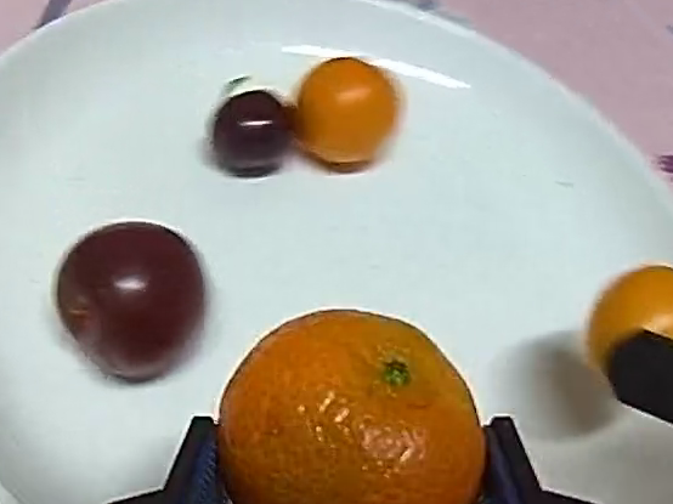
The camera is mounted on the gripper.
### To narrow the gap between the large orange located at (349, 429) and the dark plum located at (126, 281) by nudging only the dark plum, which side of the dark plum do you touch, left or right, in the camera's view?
left

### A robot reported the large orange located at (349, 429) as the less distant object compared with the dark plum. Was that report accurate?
yes

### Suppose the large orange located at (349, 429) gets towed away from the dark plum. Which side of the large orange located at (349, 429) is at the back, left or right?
left

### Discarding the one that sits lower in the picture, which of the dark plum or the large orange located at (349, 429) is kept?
the dark plum

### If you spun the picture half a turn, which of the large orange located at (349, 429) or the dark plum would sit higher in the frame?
the large orange

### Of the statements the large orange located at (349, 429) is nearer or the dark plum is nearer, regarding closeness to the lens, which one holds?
the large orange is nearer

